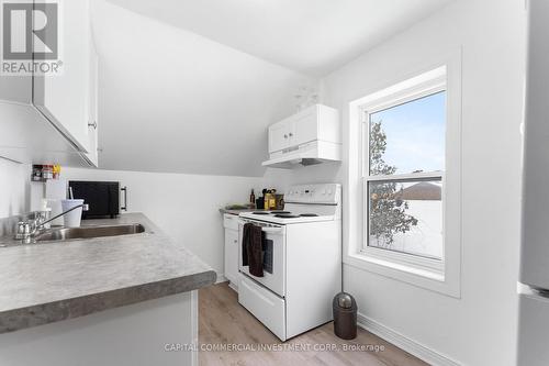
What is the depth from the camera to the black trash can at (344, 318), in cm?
191.2
